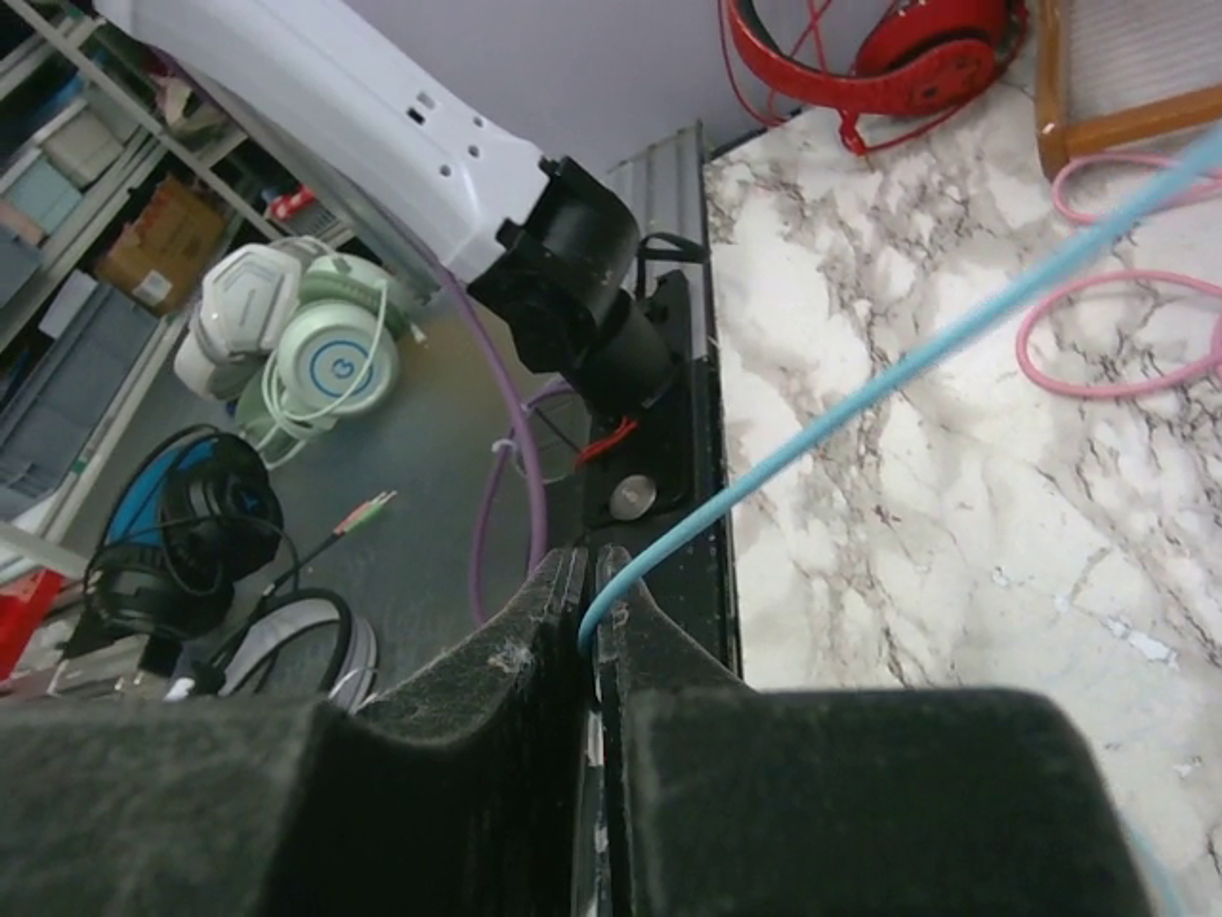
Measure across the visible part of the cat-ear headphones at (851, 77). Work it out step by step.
Physical size ≈ 14.5 cm
Opposite edges: (758, 77), (997, 77)
Size in the image = 997 - 758 = 239 px
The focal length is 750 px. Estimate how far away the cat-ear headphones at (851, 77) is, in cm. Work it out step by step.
Distance from the camera = focal length × physical size / size in the image = 750 × 14.5 / 239 = 45.5 cm
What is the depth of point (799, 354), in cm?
43.1
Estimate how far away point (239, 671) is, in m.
0.539
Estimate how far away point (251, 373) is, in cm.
75.6
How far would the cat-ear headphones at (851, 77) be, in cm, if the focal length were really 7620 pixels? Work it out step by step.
Distance from the camera = focal length × physical size / size in the image = 7620 × 14.5 / 239 = 462.3 cm
